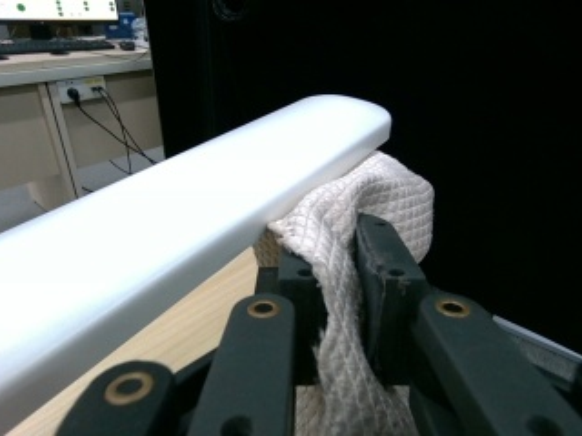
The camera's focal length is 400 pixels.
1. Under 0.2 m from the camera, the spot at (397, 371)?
Yes.
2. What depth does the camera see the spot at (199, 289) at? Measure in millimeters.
526 mm.
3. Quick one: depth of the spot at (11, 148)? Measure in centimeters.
138.9 cm.
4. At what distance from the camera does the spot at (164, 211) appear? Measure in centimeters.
8.8 cm.
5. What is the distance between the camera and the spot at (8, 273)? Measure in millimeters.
73 mm.
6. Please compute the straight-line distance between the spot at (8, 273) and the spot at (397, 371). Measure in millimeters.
78 mm.
